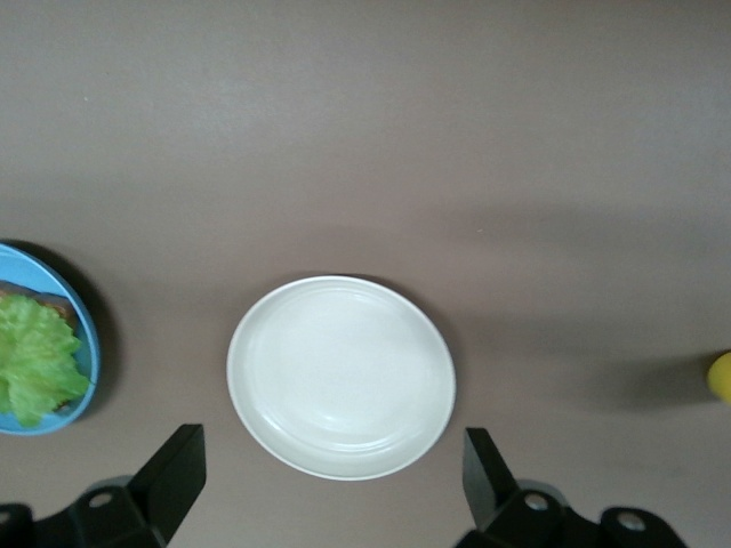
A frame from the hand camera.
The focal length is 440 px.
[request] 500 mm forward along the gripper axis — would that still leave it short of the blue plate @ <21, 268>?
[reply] No.
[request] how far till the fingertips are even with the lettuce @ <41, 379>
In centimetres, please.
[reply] 23.8
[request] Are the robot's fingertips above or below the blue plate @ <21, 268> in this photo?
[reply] Below.
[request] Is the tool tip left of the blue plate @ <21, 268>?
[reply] No.
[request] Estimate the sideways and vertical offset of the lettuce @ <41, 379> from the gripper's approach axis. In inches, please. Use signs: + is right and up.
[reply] (-11.4, -2.5)
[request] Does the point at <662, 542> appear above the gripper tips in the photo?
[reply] No.
